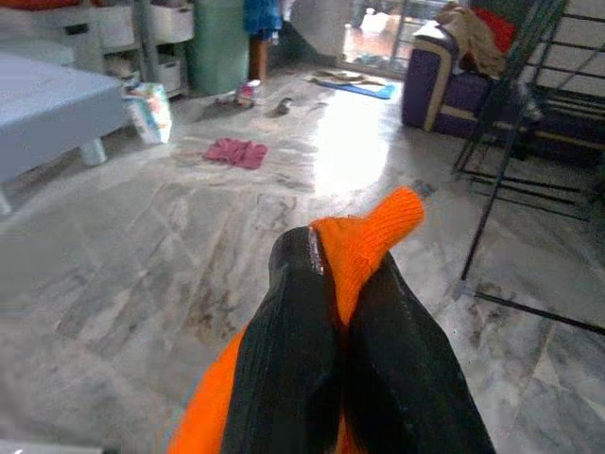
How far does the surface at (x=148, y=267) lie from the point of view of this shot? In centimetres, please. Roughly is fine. 115 cm.
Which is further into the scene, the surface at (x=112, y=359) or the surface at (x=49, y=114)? The surface at (x=112, y=359).
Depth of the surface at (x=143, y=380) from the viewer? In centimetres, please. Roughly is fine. 88 cm.
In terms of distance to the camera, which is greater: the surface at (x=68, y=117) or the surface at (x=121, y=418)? The surface at (x=121, y=418).
